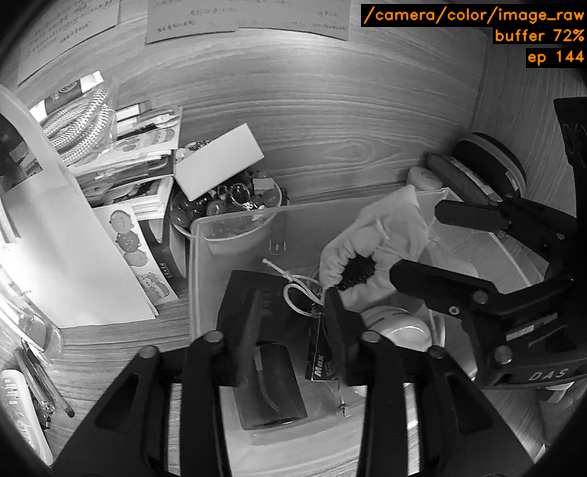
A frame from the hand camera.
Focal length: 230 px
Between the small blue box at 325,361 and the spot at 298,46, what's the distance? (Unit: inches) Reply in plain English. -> Straight-line distance, the small blue box at 325,361 to the spot at 298,46: 10.9 in.
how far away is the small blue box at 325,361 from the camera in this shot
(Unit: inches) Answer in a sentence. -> From where the picture was taken, the small blue box at 325,361 is about 5.1 in away.
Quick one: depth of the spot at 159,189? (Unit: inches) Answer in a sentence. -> Looking through the camera, the spot at 159,189 is about 5.3 in away.
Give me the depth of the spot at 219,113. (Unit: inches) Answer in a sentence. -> Looking through the camera, the spot at 219,113 is about 7.7 in away.
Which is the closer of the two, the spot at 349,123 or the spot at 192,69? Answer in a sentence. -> Between the spot at 349,123 and the spot at 192,69, the one more in the foreground is the spot at 192,69.
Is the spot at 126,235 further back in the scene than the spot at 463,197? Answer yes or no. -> no
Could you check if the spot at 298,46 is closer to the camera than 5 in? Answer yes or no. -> no
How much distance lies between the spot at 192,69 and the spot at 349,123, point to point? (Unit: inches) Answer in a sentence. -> The spot at 349,123 lies at a distance from the spot at 192,69 of about 7.6 in.
